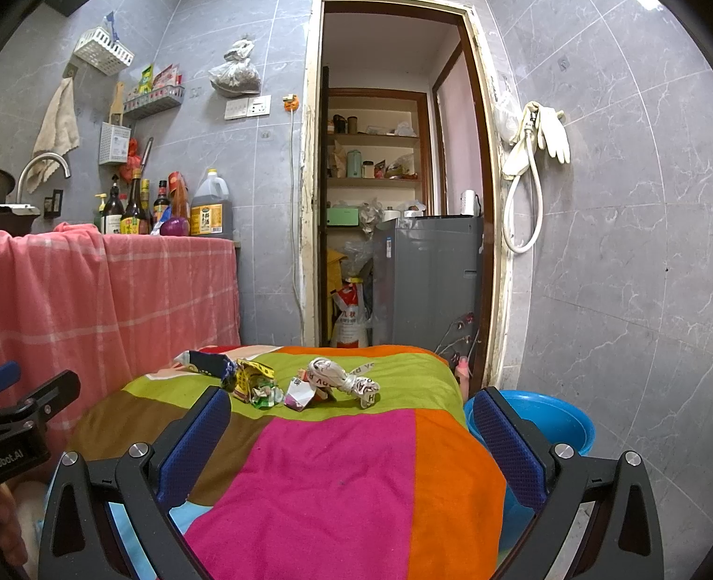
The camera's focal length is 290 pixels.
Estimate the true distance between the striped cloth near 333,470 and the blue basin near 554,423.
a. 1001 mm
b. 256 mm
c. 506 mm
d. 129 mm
c.

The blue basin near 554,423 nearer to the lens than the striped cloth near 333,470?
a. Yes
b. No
b.

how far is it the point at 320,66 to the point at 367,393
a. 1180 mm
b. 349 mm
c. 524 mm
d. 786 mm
a.

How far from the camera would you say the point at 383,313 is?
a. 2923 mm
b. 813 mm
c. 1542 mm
c.

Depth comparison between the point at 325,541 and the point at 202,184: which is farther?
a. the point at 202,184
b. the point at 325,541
a.

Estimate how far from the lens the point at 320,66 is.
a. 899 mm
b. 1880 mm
a.

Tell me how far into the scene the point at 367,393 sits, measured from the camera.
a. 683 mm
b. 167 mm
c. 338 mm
c.

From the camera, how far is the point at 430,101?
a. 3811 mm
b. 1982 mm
b.

